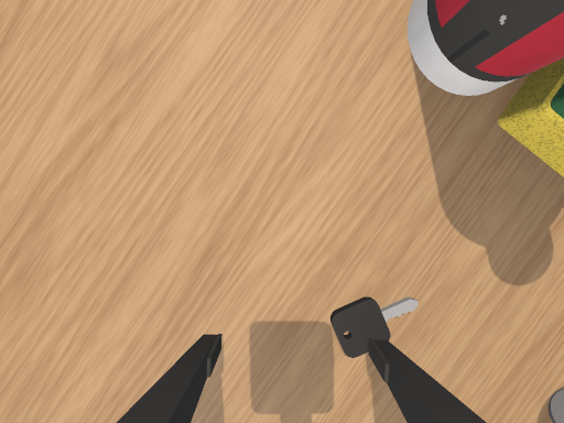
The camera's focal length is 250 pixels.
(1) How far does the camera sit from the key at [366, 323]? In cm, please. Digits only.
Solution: 12.2
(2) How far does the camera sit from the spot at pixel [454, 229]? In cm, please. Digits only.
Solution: 12.5
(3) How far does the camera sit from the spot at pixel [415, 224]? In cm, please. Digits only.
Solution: 12.4
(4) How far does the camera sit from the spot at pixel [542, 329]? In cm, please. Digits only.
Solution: 13.1
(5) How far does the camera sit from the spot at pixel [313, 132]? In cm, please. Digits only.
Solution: 11.9
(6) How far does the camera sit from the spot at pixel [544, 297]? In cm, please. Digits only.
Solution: 13.0
